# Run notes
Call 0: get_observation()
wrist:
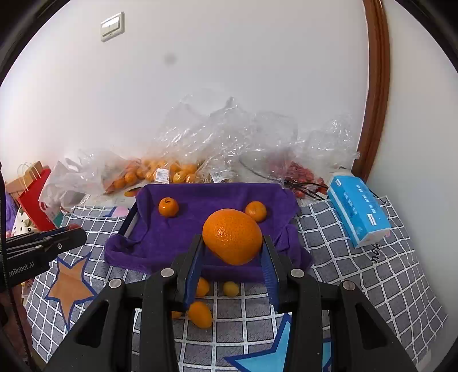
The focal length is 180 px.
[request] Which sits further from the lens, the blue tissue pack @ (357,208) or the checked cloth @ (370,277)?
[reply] The blue tissue pack.
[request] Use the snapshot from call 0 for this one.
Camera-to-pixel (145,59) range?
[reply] ~13.2 in.
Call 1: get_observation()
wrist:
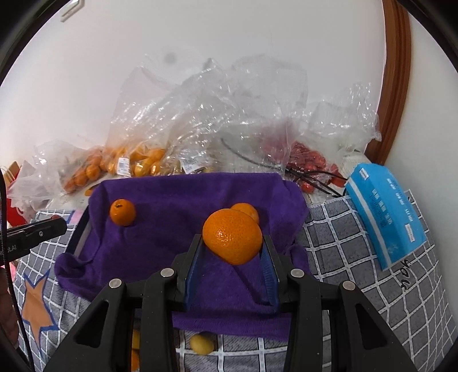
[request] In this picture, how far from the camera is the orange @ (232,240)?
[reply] ~4.1 in.
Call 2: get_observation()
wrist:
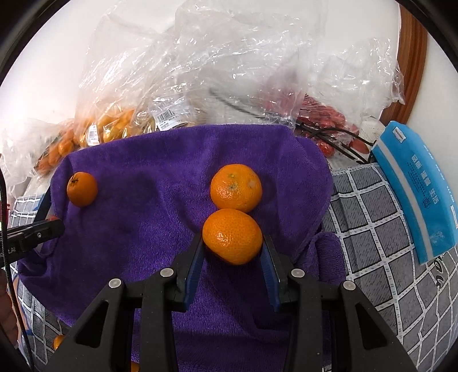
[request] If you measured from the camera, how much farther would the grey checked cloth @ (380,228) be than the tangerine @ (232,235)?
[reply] ~0.9 in.
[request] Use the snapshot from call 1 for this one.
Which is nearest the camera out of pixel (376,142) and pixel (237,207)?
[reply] Pixel (237,207).
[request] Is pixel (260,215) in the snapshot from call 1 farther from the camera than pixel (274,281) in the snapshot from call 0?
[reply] Yes.
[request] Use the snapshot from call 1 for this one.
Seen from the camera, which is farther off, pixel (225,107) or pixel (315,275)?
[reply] Pixel (225,107).
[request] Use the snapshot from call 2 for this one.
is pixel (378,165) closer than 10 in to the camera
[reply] Yes.
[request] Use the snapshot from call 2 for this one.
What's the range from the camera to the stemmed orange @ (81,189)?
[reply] ~5.6 in.
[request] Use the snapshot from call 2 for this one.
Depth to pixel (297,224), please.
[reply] ~4.7 in.
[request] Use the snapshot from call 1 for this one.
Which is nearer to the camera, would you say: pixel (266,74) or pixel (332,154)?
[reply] Pixel (266,74).
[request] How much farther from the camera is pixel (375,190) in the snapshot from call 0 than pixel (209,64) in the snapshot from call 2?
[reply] 12.5 in.
